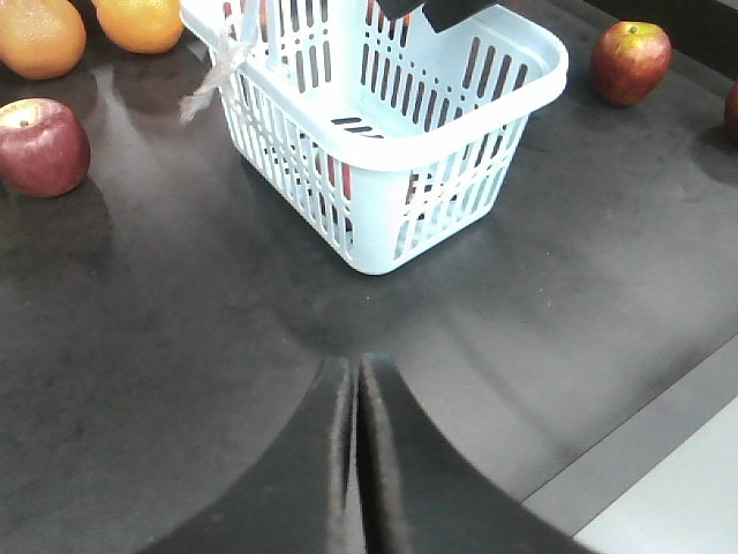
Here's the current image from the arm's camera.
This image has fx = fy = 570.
point-to-point distance pixel <648, 391>–the dark worktop near <174, 324>:
33.9 centimeters.
the dark worktop near <174, 324> camera range:
42.1 centimeters.
camera proximity pixel <721, 231> vs pixel <631, 518>:
Pixel <631, 518>.
which nearer pixel <153, 128> or pixel <648, 391>:
Pixel <648, 391>.
measured distance pixel <458, 356> to pixel <153, 128>:
37.9 centimeters.
pixel <458, 218> depth (from camera):
46.0 centimeters.
pixel <458, 356> vs pixel <557, 484> closest:
Pixel <557, 484>.
